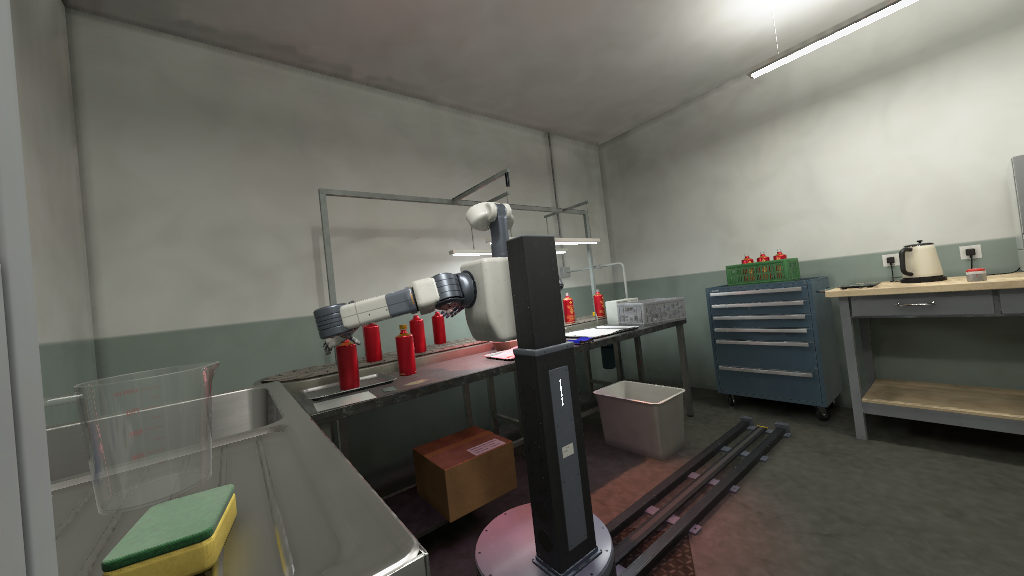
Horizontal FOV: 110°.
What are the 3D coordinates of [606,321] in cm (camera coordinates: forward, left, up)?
(295.8, -77.2, -27.4)

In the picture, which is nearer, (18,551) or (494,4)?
(18,551)

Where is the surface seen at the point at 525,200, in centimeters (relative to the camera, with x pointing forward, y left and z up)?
(344.3, -12.8, 83.2)

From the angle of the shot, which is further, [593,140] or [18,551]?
[593,140]

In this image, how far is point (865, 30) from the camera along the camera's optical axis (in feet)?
7.97

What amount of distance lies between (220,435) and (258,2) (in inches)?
81.91

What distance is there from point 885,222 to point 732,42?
5.292ft

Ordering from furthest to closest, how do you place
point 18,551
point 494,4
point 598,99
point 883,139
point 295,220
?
point 598,99
point 883,139
point 295,220
point 494,4
point 18,551

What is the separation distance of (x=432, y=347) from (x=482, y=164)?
1.72 m

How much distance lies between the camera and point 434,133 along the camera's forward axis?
9.533 feet

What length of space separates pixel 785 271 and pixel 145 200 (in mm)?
3884

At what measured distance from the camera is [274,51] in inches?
85.57

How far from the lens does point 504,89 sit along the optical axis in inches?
111.94

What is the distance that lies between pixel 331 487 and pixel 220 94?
2.60 m

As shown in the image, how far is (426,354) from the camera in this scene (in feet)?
6.67

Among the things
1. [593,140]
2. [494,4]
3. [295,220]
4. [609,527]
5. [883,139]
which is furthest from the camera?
[593,140]

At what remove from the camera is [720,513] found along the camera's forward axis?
1640mm

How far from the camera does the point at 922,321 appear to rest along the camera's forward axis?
232.7cm

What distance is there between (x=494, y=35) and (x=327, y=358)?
2278mm

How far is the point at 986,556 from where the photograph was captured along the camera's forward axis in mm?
1260

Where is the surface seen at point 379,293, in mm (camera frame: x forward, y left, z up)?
(2533, 927, -38)

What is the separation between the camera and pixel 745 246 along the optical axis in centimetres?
308.4

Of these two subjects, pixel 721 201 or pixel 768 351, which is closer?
pixel 768 351
